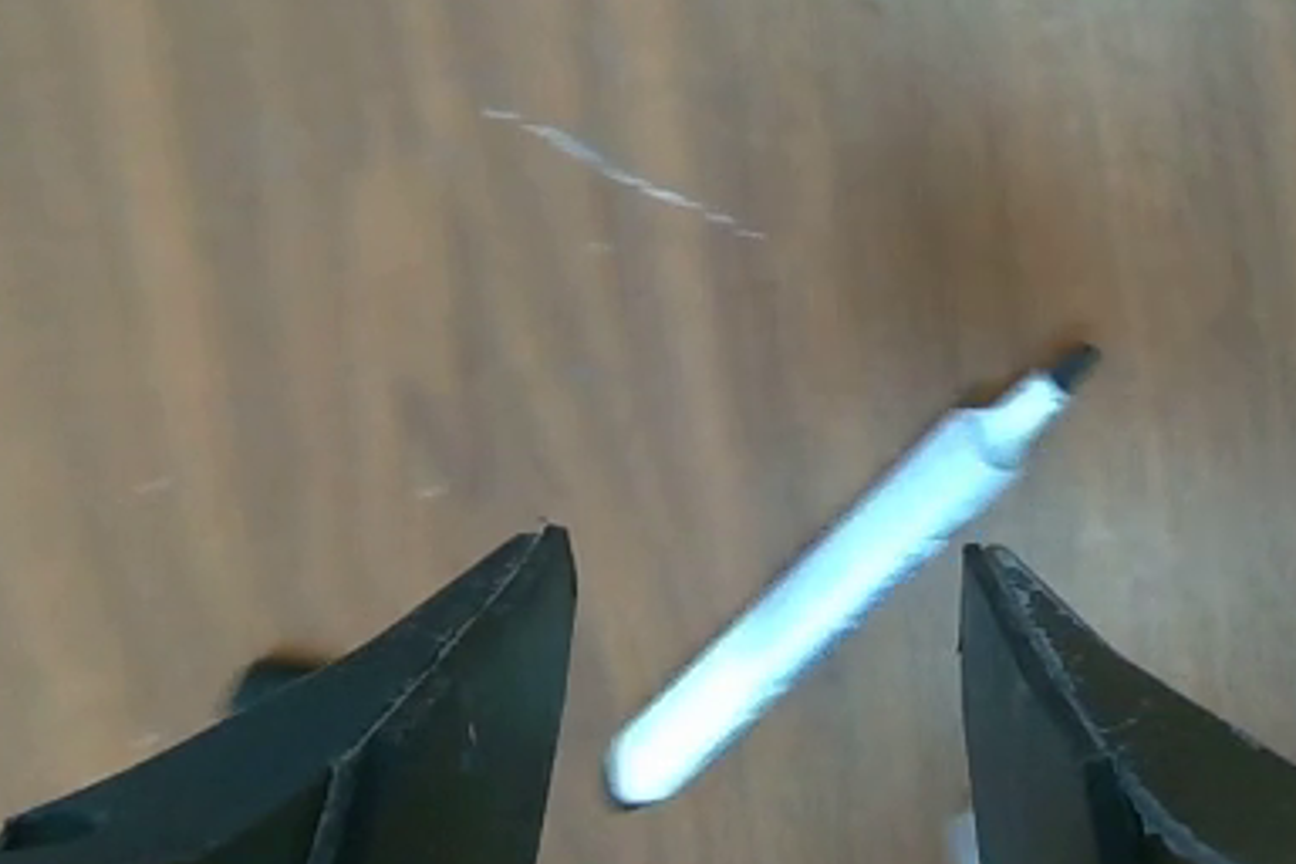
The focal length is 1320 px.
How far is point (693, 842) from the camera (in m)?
0.231
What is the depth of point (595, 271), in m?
0.204
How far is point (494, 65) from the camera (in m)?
0.198
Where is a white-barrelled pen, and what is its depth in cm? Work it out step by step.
Location: (966, 460)
Edge pixels: (822, 538), (879, 599)
Span in the image = √((879 − 822)² + (599 − 538)²) = 83 px
Actual span ≈ 1.3 cm
Depth = focal length × actual span ÷ span in the image = 1320 × 1.3 ÷ 83 = 20.7 cm
